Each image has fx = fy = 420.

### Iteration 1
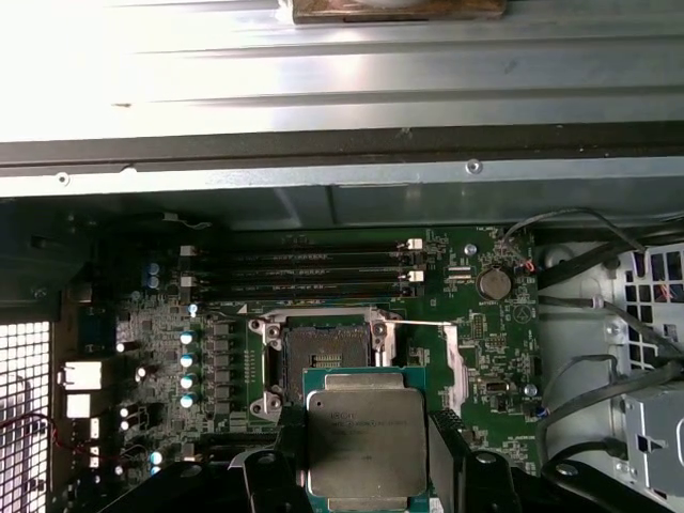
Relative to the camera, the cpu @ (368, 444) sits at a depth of 150 mm.
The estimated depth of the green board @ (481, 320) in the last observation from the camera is 284 mm.
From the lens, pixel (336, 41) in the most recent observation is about 317 mm away.

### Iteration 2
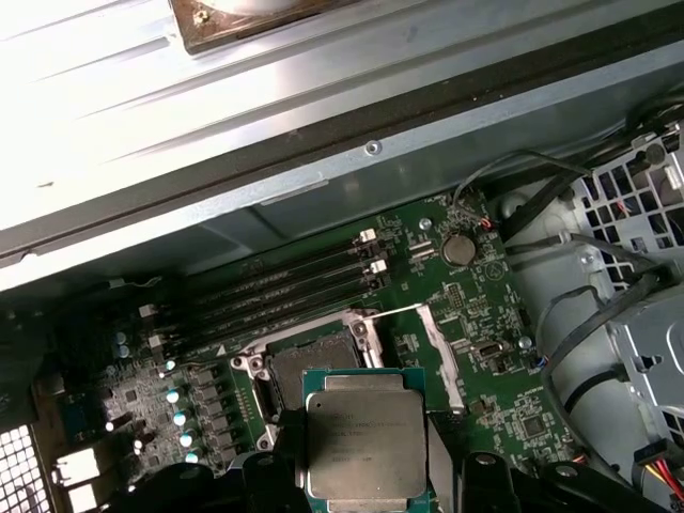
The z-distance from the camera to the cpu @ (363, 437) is 152 mm.

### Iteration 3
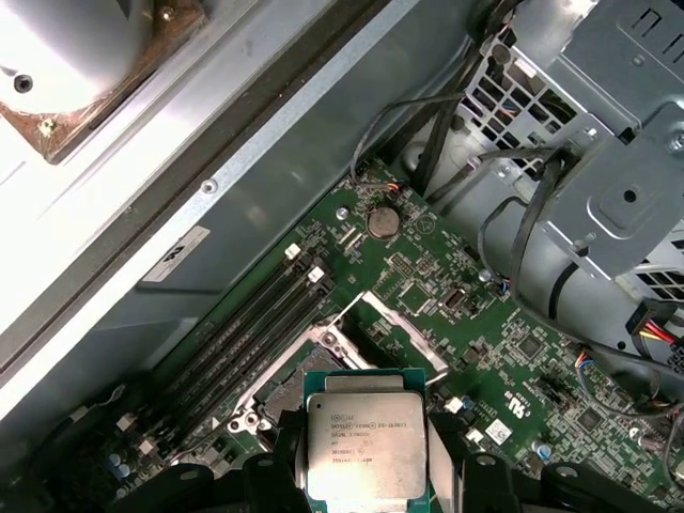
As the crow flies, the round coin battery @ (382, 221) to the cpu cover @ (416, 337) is 77 mm.
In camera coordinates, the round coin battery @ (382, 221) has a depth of 274 mm.
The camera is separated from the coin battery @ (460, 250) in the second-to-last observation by 275 mm.

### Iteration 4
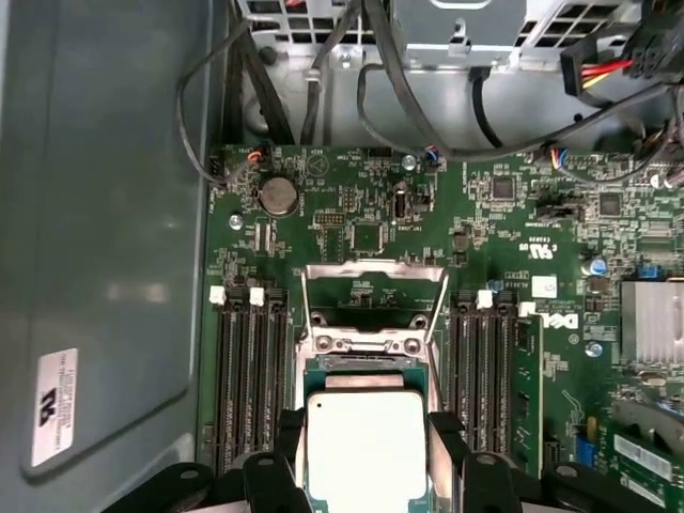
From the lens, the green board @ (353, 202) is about 233 mm away.
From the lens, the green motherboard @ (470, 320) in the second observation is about 277 mm away.
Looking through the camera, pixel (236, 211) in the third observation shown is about 185 mm away.
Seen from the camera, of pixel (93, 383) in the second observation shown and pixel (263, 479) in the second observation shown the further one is pixel (93, 383) in the second observation shown.
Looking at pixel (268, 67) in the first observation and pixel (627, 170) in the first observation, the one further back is pixel (268, 67) in the first observation.
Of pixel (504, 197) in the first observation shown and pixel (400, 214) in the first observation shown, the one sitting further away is pixel (400, 214) in the first observation shown.
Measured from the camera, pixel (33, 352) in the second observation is 229 mm away.
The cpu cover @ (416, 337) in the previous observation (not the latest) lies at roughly 269 mm from the camera.
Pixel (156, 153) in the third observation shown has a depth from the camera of 304 mm.
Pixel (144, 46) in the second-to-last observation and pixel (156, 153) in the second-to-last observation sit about 78 mm from each other.
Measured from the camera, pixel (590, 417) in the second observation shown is 280 mm away.
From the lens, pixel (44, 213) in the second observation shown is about 305 mm away.
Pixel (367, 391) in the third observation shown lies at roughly 153 mm from the camera.
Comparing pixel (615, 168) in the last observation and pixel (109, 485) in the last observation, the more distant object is pixel (615, 168) in the last observation.
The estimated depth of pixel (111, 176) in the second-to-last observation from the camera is 303 mm.
